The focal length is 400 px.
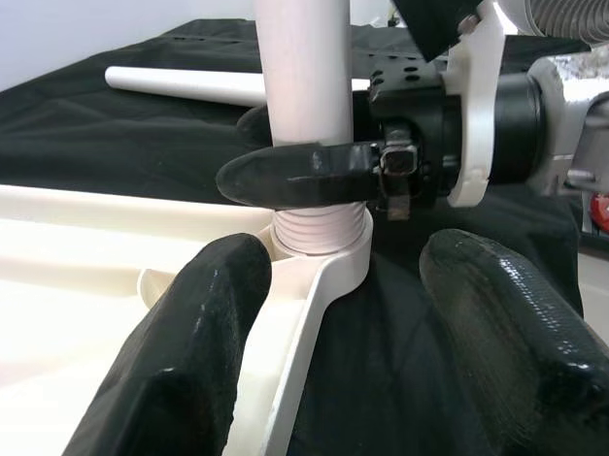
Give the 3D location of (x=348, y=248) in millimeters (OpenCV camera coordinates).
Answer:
(19, 9, 172)

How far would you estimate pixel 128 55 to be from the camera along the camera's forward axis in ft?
1.528

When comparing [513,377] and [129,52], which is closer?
[513,377]

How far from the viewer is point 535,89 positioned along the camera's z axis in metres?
0.142

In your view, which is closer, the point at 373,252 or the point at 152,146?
the point at 373,252

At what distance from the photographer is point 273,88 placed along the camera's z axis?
0.482 ft

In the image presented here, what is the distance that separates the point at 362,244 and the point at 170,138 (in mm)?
200

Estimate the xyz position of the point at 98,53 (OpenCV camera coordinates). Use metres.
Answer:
(-0.245, -0.207, 0.459)

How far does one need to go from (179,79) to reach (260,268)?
292mm

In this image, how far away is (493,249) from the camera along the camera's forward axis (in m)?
0.075

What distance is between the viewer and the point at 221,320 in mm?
66

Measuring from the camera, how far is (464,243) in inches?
3.14

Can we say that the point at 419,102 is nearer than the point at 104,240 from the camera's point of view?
Yes

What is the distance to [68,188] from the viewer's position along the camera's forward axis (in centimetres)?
26.5

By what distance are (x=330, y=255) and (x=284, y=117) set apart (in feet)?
0.201

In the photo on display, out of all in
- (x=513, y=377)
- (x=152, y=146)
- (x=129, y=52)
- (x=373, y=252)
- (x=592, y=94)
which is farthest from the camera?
(x=129, y=52)

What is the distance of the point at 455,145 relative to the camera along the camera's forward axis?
5.58 inches

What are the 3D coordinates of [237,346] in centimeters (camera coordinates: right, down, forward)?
(-1.3, 2.3, 7.5)

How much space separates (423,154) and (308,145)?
4.3 cm

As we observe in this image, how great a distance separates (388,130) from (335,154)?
0.91 inches

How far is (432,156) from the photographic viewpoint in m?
0.143

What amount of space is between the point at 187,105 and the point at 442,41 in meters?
0.271

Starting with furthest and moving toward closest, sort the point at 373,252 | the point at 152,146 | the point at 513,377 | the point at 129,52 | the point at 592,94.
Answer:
the point at 129,52 > the point at 152,146 > the point at 373,252 > the point at 592,94 > the point at 513,377
